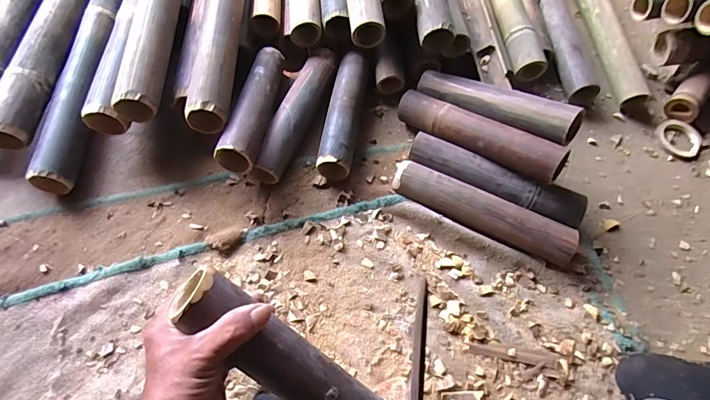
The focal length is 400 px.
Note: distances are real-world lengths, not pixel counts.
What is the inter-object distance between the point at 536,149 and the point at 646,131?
32.1 centimetres

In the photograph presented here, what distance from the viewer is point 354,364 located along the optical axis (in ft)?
1.77

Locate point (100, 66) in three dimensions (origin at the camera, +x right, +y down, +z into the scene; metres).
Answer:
(-0.409, -0.214, 0.644)

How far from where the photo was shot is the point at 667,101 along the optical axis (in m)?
0.75

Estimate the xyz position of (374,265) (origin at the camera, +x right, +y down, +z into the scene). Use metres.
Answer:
(0.029, 0.098, 0.606)

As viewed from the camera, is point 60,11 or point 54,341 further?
point 60,11

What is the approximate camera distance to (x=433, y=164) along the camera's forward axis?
0.64m

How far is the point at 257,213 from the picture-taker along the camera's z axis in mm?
629

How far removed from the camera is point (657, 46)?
762 millimetres

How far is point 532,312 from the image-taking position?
0.58 meters

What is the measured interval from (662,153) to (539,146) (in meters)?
0.32

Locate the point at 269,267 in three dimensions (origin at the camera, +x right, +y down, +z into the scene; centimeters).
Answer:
(-12.5, 9.9, 59.2)

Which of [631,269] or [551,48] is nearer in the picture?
[631,269]

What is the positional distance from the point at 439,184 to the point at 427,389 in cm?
28.6

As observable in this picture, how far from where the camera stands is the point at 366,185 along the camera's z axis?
665mm

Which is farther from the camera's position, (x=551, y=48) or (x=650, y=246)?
(x=551, y=48)

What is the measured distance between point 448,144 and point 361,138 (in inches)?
5.82

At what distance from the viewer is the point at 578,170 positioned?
27.62 inches

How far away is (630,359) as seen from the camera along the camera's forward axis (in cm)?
53.5

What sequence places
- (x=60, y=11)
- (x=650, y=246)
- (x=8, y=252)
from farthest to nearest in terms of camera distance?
(x=60, y=11) → (x=650, y=246) → (x=8, y=252)

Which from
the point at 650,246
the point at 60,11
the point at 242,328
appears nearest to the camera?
the point at 242,328

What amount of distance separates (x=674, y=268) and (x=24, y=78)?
1.04 meters

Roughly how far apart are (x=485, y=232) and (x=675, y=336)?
300 mm
